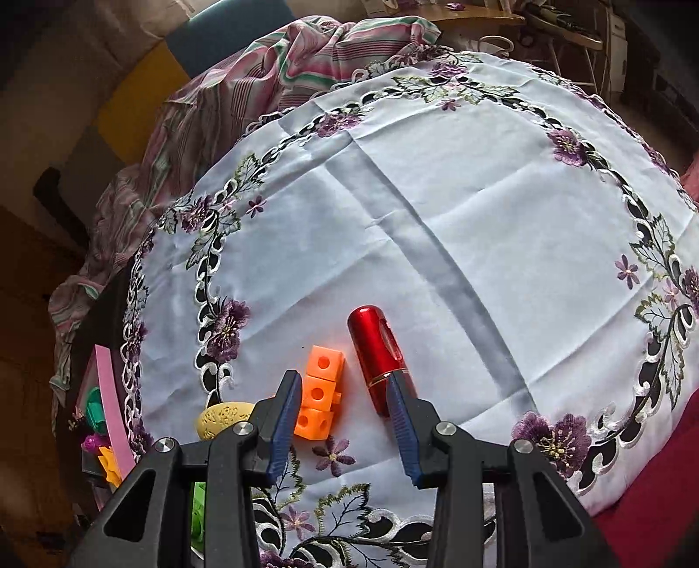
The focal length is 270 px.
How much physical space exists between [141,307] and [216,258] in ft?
0.548

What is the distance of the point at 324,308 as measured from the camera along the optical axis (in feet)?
0.681

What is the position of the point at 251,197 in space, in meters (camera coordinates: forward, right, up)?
(0.295, -0.112, 0.132)

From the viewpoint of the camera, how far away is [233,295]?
251mm

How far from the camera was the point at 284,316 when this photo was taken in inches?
8.60

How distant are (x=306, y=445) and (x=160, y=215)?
631 millimetres

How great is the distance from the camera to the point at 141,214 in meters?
0.506

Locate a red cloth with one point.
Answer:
(655, 502)

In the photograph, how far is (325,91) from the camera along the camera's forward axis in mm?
332

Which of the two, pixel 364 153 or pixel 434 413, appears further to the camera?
pixel 364 153

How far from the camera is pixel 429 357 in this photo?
165mm

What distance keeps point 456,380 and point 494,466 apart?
3.69 inches

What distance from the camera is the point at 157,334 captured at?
0.919ft

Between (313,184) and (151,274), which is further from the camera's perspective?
(151,274)

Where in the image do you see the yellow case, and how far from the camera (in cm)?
(223, 419), 17.3 cm

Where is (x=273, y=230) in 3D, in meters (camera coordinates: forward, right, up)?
(0.262, -0.072, 0.076)

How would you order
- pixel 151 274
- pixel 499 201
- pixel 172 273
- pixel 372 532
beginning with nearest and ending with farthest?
pixel 372 532
pixel 499 201
pixel 172 273
pixel 151 274

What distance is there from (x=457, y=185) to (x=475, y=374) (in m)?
0.158

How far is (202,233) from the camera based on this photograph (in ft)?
1.027

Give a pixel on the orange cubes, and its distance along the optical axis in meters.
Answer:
(318, 393), 0.164 meters
